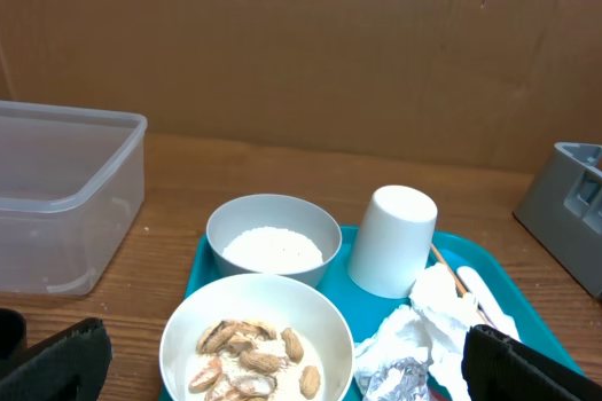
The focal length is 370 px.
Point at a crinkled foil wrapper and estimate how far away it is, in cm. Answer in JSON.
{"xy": [397, 390], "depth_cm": 23.2}
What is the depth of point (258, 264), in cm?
34.2
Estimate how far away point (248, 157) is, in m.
0.562
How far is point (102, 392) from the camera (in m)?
0.241
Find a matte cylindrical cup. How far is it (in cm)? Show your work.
Position in the image: (392, 244)
Endpoints: (376, 295), (411, 188)
Size in pixels = √((411 − 376)² + (295 − 188)²) = 113 px
True size ≈ 10.1 cm
Distance = focal length × true size ÷ size in pixels = 370 × 10.1 ÷ 113 = 33.1 cm
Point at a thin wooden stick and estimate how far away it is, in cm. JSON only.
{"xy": [445, 264], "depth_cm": 35.3}
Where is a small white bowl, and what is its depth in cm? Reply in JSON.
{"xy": [270, 298], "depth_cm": 28.2}
